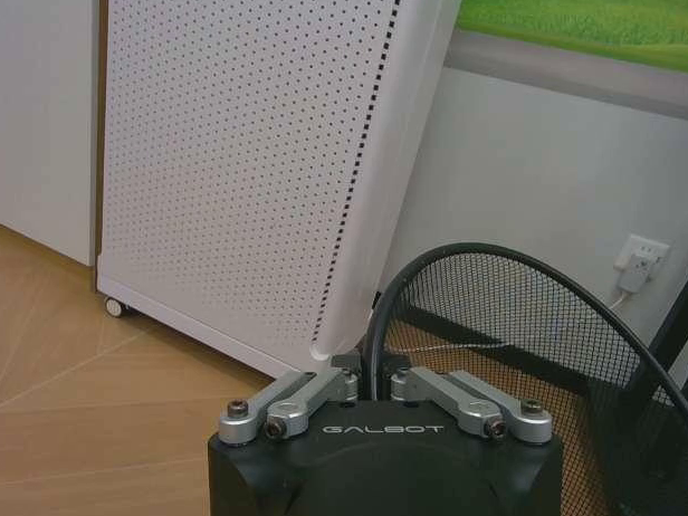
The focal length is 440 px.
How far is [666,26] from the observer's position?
0.888m

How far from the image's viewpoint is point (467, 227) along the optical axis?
1156 mm

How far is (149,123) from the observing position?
80.6 centimetres

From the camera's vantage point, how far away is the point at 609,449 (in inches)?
32.84

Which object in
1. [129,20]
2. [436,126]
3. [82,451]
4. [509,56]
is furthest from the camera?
[436,126]

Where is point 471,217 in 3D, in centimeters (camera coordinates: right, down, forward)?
(33.2, -10.6, 114.4)

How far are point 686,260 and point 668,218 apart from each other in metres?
0.106

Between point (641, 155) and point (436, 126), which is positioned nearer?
point (641, 155)

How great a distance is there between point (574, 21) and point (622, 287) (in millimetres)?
604

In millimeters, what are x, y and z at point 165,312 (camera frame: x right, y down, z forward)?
(-371, 113, 914)

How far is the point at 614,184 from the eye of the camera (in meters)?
0.996

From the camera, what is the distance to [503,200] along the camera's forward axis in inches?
43.40

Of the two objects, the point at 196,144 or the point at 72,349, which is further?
the point at 72,349

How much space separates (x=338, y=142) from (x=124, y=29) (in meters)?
0.452

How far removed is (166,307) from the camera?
912 millimetres

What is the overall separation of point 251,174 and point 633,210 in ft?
2.802

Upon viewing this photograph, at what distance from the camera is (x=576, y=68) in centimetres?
96.6

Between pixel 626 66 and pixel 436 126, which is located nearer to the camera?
pixel 626 66

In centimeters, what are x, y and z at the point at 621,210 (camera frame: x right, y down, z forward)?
(63.9, -10.9, 100.4)

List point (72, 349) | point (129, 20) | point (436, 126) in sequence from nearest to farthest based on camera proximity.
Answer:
1. point (129, 20)
2. point (72, 349)
3. point (436, 126)

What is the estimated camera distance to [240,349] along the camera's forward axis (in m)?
0.859

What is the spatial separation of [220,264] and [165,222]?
142mm

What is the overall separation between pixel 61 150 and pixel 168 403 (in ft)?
1.977
